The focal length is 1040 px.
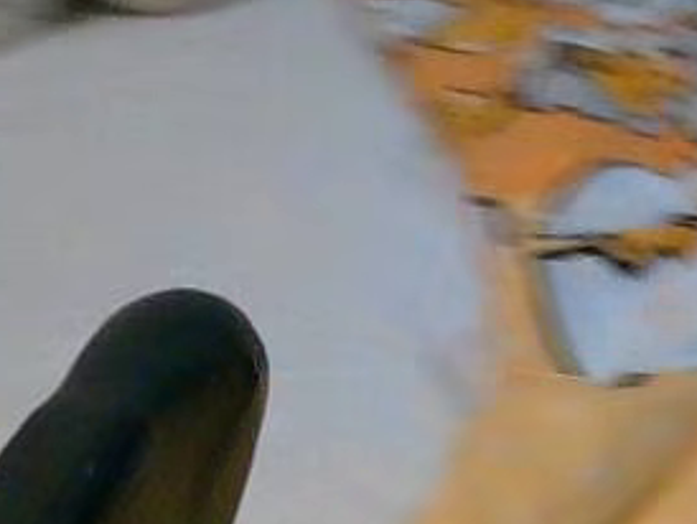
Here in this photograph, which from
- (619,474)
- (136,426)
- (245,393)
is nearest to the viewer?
(136,426)

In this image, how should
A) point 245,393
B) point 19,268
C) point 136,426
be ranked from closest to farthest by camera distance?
point 136,426 < point 245,393 < point 19,268

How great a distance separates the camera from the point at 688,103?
64.9cm

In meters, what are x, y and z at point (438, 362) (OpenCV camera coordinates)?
(0.042, 0.047, 0.481)

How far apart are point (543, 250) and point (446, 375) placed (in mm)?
79

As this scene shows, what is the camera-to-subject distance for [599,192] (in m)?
0.55

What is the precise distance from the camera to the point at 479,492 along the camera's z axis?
34.3 centimetres

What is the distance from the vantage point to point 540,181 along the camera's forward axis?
584 millimetres

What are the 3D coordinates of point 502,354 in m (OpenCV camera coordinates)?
(0.067, 0.040, 0.447)

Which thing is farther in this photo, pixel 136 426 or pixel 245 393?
pixel 245 393

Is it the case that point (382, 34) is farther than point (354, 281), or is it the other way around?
point (382, 34)

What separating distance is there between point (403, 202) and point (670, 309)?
249 millimetres

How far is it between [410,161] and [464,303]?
7.55 inches

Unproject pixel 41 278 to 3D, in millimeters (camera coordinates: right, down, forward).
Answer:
(-177, 10, 643)

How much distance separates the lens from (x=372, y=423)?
45.1 cm

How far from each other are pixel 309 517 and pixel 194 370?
0.33m

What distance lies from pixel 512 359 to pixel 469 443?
7.1 centimetres

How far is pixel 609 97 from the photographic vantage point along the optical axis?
2.220 ft

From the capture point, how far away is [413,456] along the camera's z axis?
0.43 m

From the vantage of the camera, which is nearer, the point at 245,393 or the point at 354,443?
the point at 245,393

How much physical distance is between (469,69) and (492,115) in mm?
116

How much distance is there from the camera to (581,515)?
0.34 meters

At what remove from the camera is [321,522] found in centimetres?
40.5
